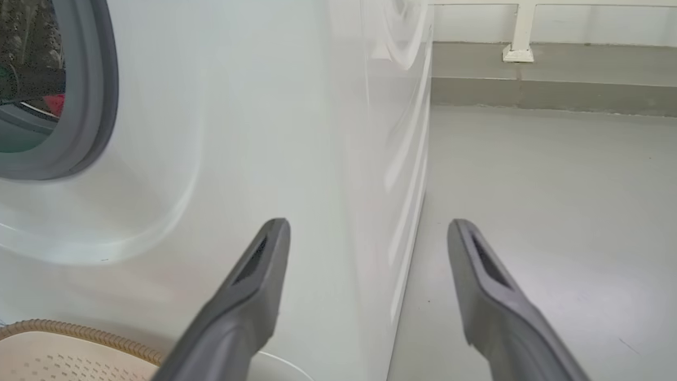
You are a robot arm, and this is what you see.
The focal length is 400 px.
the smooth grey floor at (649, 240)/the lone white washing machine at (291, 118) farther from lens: smooth grey floor
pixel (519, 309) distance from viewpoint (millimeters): 72
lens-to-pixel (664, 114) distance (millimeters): 852
